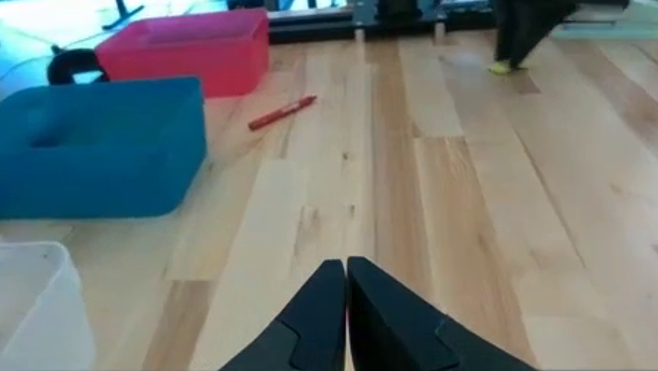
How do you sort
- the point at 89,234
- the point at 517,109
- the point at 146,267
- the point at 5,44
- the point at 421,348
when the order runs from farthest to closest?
the point at 5,44, the point at 517,109, the point at 89,234, the point at 146,267, the point at 421,348

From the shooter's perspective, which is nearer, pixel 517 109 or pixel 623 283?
pixel 623 283

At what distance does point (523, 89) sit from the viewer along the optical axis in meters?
0.495

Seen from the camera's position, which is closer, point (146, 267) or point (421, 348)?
point (421, 348)

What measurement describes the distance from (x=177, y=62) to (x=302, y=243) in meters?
0.312

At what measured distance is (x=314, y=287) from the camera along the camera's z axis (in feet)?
0.286

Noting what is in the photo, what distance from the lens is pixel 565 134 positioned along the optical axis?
0.416 meters

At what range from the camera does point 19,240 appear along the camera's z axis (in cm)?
34.4

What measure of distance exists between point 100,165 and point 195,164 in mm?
86

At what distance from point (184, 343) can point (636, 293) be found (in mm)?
248

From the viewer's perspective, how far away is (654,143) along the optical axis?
0.394 metres

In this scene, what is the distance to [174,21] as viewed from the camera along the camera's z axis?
2.044 feet

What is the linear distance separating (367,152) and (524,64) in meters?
0.254

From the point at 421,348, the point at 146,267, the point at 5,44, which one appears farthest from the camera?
the point at 5,44

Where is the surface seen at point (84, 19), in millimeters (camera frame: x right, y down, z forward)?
(-1920, -1302, 3634)

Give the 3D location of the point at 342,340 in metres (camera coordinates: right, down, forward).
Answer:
(0.002, 0.022, 0.068)

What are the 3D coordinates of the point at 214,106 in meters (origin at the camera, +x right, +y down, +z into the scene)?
(-0.129, -0.088, 0.527)

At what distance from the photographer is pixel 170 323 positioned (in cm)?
26.8

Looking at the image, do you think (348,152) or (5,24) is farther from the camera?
(5,24)

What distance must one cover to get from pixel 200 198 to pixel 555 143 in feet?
0.959

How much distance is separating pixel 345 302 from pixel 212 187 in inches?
12.59

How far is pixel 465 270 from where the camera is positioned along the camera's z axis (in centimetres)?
29.0

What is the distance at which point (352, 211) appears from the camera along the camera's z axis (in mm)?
347
